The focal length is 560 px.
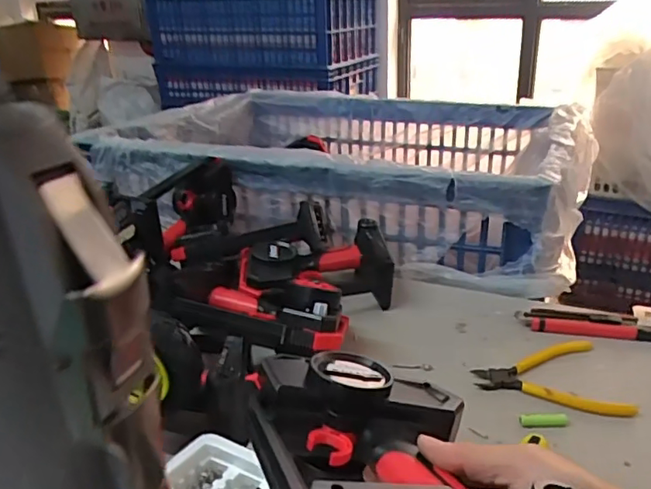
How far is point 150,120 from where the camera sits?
3.944 feet

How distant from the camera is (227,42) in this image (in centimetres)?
237.4

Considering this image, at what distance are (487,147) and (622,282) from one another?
1061 millimetres

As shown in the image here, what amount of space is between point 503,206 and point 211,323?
0.400 meters

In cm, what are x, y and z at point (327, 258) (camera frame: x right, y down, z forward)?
(0.3, 1.8, 73.9)

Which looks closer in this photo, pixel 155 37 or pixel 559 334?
pixel 559 334

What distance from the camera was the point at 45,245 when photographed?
106 millimetres

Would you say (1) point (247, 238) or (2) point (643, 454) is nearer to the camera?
(2) point (643, 454)

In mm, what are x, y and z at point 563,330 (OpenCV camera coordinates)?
(280, 101, 643)

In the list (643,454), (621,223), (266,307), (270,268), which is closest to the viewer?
(643,454)

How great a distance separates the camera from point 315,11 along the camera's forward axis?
2159mm

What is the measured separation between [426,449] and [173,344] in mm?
226

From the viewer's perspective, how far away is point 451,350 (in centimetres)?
62.3

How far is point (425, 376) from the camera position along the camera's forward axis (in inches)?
22.99

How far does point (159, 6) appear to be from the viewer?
8.053 feet

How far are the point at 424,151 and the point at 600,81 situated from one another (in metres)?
0.891

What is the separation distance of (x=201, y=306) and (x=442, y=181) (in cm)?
35.8

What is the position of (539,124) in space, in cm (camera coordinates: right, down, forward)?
(47.7, -26.7, 121.8)

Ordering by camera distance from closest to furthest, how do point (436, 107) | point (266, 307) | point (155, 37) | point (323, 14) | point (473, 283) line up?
1. point (266, 307)
2. point (473, 283)
3. point (436, 107)
4. point (323, 14)
5. point (155, 37)

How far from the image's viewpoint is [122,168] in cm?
97.8

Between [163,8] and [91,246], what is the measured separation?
2.612 metres

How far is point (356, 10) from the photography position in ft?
8.122

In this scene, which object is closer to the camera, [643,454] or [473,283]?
[643,454]
